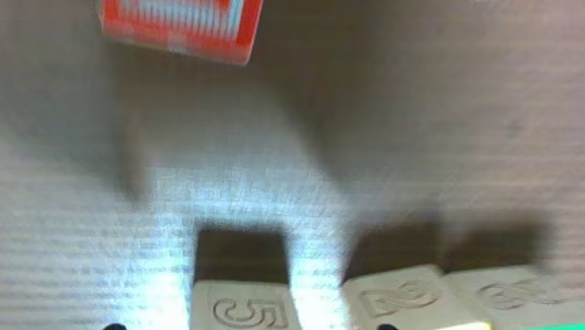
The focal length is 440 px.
What's the camera depth reading for the surface at column 432, row 75? Measure in millimetres. Number only. 123
Quick sanity check: the surface at column 92, row 139 more than 45 mm out from the camera? (yes/no) Yes.
Of the surface at column 418, row 2 and the surface at column 513, row 257, which is a longer way from the camera? surface at column 513, row 257
Say the depth of the surface at column 497, row 116. Measure in millimetres. Number only. 130
Tell me how far into the scene the surface at column 221, row 224 sits, measured from the camera. Measure in millimetres. Number only. 124
If I'm looking through this camera, how far away is the surface at column 428, row 122? Measure in millimetres. Number only. 127
Could you tell me how far apart the surface at column 513, row 257 and the surface at column 221, row 224 really are? Measure in millimetres. Number only. 92
